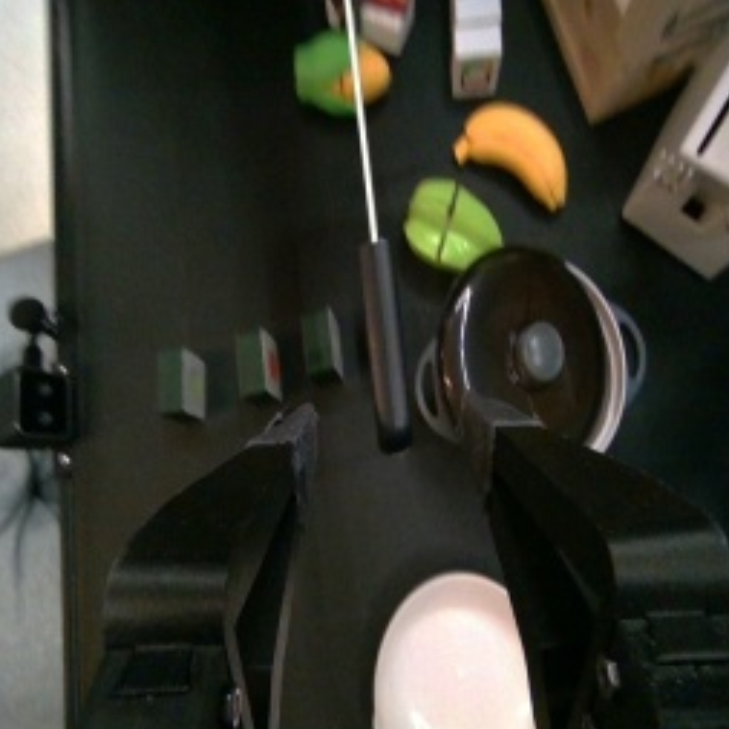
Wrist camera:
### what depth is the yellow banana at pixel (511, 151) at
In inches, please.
14.5 inches.

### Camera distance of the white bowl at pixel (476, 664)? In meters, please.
0.313 meters.

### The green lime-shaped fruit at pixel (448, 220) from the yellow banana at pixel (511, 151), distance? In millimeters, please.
73 millimeters.

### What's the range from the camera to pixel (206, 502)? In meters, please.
0.087 meters.

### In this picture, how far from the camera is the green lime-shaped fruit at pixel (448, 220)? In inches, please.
13.8 inches.

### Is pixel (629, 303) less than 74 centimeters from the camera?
Yes.

